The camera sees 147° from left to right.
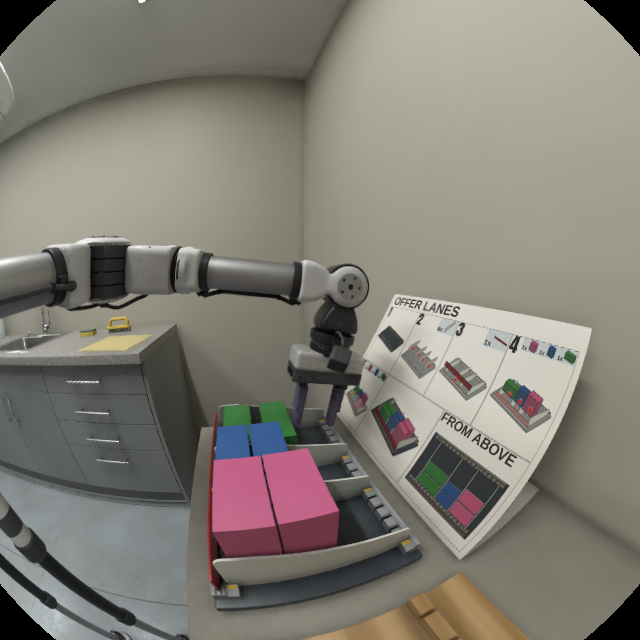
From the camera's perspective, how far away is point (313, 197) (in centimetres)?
124.7

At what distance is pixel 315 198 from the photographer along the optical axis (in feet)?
3.989

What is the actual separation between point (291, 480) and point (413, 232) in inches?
21.65

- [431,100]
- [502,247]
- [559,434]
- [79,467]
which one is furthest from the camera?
[79,467]

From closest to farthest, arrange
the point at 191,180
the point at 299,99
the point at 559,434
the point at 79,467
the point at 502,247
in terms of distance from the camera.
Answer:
1. the point at 559,434
2. the point at 502,247
3. the point at 79,467
4. the point at 191,180
5. the point at 299,99

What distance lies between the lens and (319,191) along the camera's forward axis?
1.148 m

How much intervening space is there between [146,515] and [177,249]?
144.1 centimetres

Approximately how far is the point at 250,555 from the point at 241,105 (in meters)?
1.998

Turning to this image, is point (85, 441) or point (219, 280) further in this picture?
point (85, 441)

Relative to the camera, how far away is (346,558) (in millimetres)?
172

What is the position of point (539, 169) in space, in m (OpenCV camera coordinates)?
(0.322, -0.221, 0.216)

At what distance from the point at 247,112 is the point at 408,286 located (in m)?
1.599

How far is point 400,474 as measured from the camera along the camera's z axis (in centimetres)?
31.0

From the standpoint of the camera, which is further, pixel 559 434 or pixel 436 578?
pixel 559 434

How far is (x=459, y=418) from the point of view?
10.98 inches

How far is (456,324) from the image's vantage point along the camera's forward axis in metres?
0.358

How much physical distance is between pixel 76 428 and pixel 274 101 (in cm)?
225.1

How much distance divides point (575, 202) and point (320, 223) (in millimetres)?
1092

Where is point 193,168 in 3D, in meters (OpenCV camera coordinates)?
(-0.770, -0.922, 1.192)

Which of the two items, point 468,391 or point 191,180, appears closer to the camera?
point 468,391

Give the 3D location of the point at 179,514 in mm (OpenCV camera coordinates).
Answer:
(-739, 1023, 884)

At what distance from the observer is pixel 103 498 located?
0.790 meters

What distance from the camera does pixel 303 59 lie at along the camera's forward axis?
102.0 centimetres
